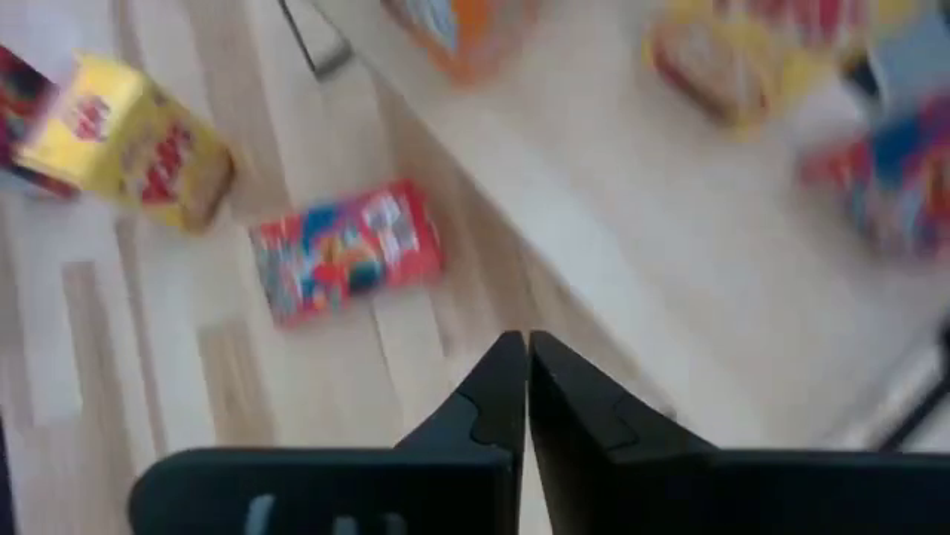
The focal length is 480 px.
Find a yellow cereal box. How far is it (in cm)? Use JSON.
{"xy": [116, 140], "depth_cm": 26.2}
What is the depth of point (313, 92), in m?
0.397
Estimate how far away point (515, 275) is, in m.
0.383
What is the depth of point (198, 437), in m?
0.351
